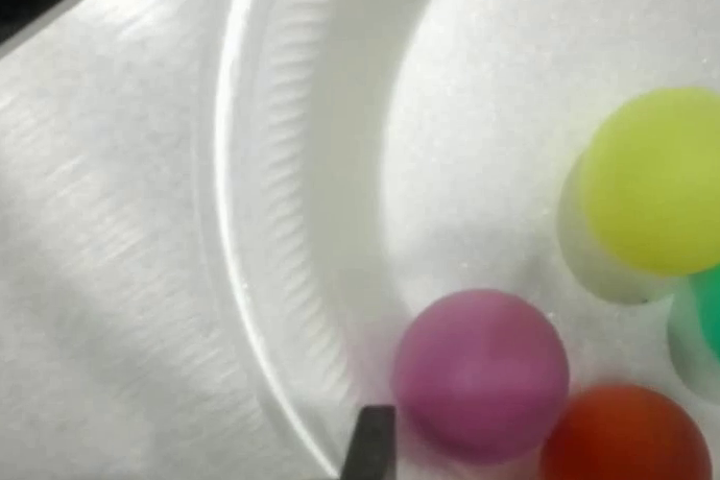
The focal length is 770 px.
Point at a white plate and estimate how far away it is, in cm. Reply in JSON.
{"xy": [501, 153], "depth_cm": 18.1}
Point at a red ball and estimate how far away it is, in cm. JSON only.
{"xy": [626, 470], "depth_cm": 16.4}
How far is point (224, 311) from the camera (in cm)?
17.6
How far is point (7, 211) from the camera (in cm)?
17.8
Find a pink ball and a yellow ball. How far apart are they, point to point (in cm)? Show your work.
Pink ball: at (480, 377), depth ≈ 15.5 cm
Yellow ball: at (678, 180), depth ≈ 15.1 cm
Difference across the image ≈ 5.5 cm
Depth difference = 15.5 − 15.1 = 0.4 cm
Straight-line distance = √(difference across the image² + depth difference²) = √(5.5² + 0.4²) = 5.5 cm
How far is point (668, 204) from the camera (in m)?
0.153
